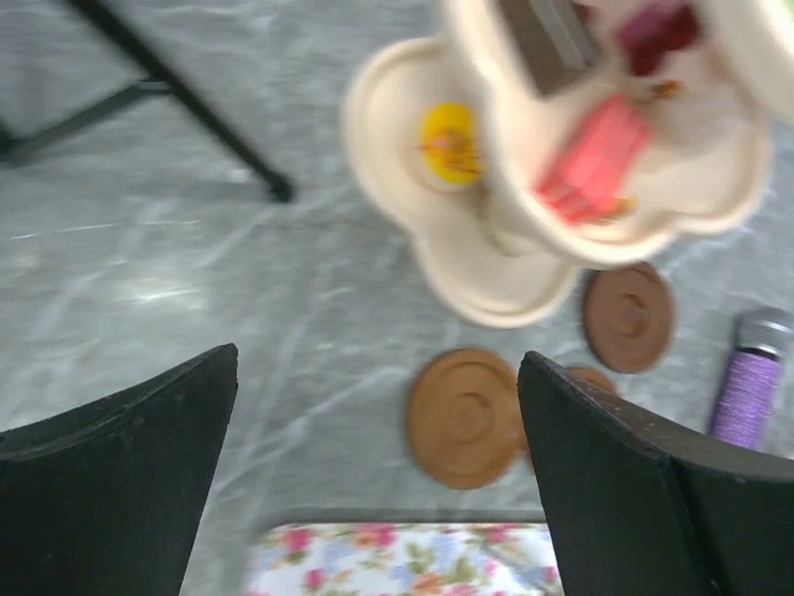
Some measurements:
[INFO] fingertip approach distance the brown saucer at (464, 416): 95 millimetres.
[INFO] lateral gap from the gripper to the floral tray at (324, 559): 44 millimetres left.
[INFO] sideways move to the brown saucer at (464, 416): 60 millimetres right.
